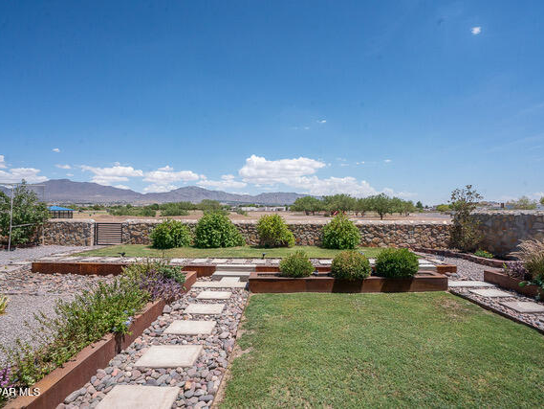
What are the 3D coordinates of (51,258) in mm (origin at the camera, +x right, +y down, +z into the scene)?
(-6840, 1679, 8819)

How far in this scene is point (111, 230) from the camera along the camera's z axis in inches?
469

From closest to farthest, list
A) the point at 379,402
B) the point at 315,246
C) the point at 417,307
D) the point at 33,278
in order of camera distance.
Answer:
the point at 379,402
the point at 417,307
the point at 33,278
the point at 315,246

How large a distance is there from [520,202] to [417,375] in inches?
1293

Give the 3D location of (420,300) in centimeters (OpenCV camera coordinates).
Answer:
(262, 169, 478)

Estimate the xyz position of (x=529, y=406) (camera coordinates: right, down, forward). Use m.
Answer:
(2.10, 1.65, 2.19)

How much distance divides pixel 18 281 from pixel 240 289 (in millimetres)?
4987

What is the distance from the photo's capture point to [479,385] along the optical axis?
8.05 ft

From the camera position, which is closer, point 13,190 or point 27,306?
point 27,306

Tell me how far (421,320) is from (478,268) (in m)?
4.88

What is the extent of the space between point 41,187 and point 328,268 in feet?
40.7

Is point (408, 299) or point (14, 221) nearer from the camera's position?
point (408, 299)

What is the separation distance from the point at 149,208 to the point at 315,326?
4916 centimetres

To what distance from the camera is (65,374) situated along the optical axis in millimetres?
2272

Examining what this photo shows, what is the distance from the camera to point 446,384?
8.06ft

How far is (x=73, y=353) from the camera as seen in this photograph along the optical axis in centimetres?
252

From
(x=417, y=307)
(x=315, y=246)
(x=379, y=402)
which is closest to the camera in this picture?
(x=379, y=402)

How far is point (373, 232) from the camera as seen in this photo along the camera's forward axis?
1094 centimetres

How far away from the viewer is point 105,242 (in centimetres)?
1197

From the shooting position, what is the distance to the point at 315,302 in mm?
4667

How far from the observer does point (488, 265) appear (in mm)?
7669

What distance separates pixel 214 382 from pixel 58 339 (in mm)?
1561

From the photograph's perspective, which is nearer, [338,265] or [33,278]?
[338,265]
